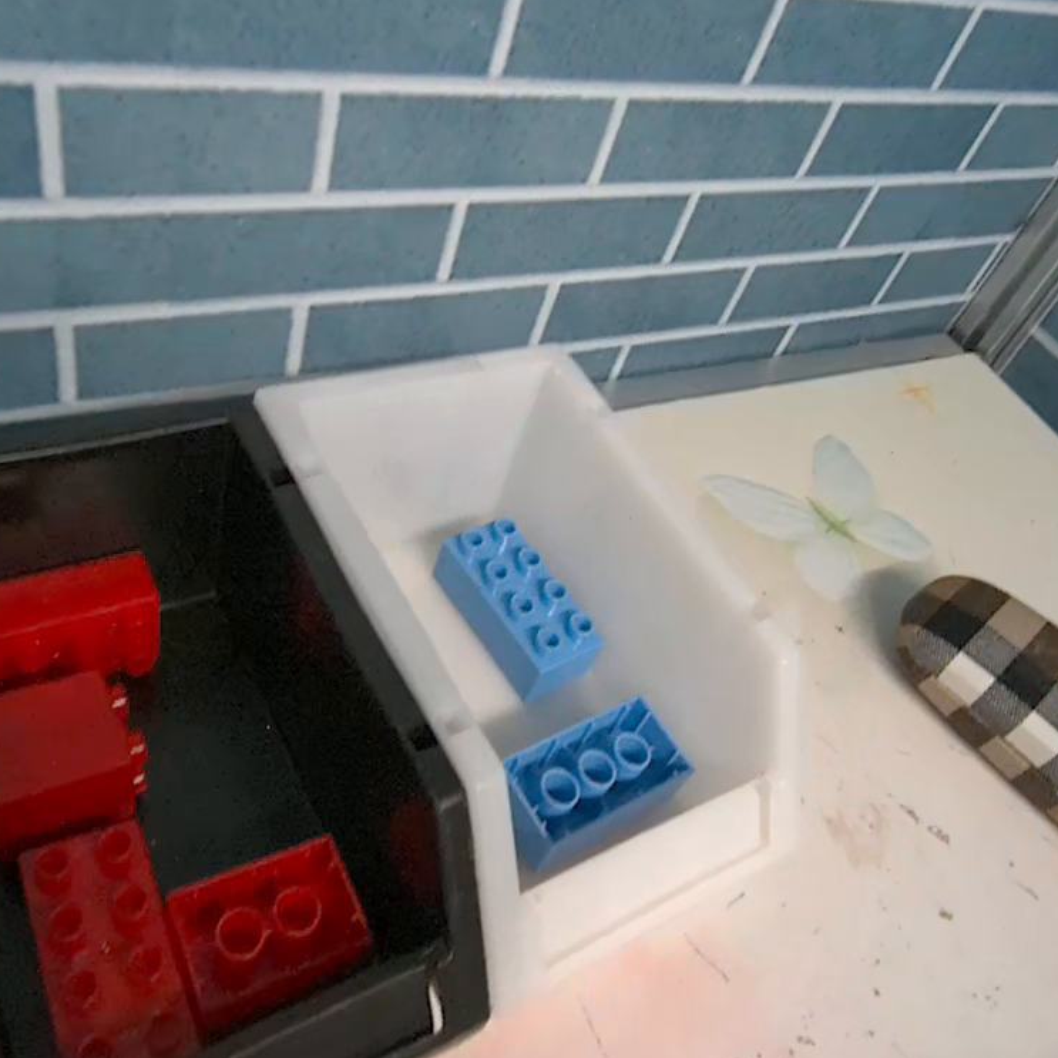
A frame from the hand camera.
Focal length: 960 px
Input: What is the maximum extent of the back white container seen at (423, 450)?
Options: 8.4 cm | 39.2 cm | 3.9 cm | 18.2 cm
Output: 18.2 cm
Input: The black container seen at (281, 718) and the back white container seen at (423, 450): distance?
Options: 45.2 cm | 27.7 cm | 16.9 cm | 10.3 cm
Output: 10.3 cm
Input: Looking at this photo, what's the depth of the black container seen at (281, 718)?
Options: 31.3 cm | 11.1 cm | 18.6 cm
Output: 31.3 cm
